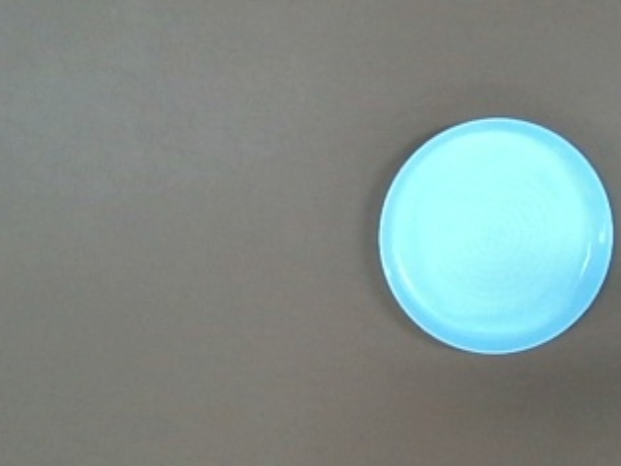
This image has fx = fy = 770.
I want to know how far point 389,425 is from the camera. 629 mm
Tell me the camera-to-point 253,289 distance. 630 mm
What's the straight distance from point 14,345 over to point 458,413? 359 mm
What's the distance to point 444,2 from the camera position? 604 mm
